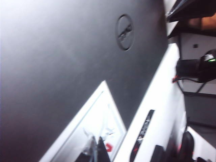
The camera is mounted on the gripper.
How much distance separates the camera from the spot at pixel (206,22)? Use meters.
Its depth is about 0.88 meters.

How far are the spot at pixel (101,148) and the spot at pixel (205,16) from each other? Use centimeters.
My estimate is 30 centimeters.

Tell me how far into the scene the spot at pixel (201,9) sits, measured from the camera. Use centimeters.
Roughly 27 centimeters.

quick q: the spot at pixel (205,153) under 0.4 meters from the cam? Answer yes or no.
No.

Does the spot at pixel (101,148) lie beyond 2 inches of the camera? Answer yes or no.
Yes.

